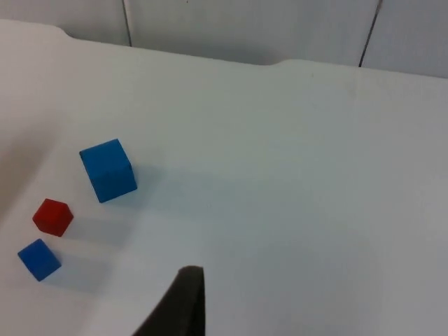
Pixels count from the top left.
(1) If the blue cube at 108,170 got shoved away from the small blue block at 38,260, would it move to the right from the camera's view?
Solution: yes
(2) If the screen darkens row by row starting at the bottom, which of the blue cube at 108,170 or the small blue block at 38,260 goes dark first?
Solution: the small blue block
(3) Does a band rising from the image's bottom edge touch the small blue block at 38,260 before it touches the blue cube at 108,170?
Solution: yes
(4) Seen by the camera, which item is not farther left, the small blue block at 38,260 or the blue cube at 108,170?
Solution: the blue cube
